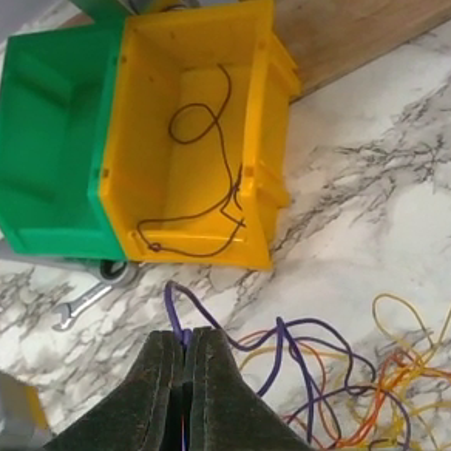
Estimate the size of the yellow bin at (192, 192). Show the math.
Actual size ≈ 18.3 cm
Opposite edges: (186, 261), (214, 7)
Apparent size = √((214 − 186)² + (261 − 7)²) = 256 px
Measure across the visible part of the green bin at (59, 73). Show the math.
Actual size ≈ 18.4 cm
Opposite edges: (51, 32), (53, 254)
Apparent size = √((53 − 51)² + (254 − 32)²) = 222 px
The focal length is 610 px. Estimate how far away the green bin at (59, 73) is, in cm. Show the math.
Depth = focal length × actual size / apparent size = 610 × 18.4 / 222 = 50.6 cm
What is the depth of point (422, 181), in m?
0.422
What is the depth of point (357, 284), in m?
0.424
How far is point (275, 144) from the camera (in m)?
0.451
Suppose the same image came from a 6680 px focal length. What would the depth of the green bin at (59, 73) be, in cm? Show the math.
Depth = focal length × actual size / apparent size = 6680 × 18.4 / 222 = 553.7 cm
